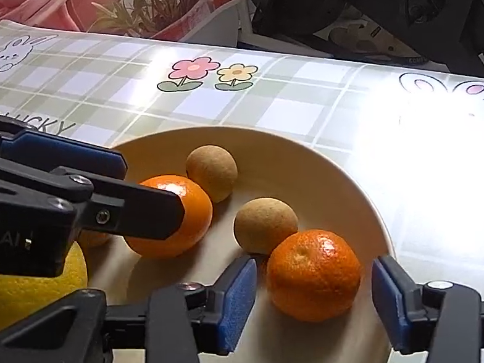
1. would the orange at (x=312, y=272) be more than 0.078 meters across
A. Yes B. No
B. No
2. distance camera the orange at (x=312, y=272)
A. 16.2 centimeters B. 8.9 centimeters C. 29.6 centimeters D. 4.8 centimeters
A. 16.2 centimeters
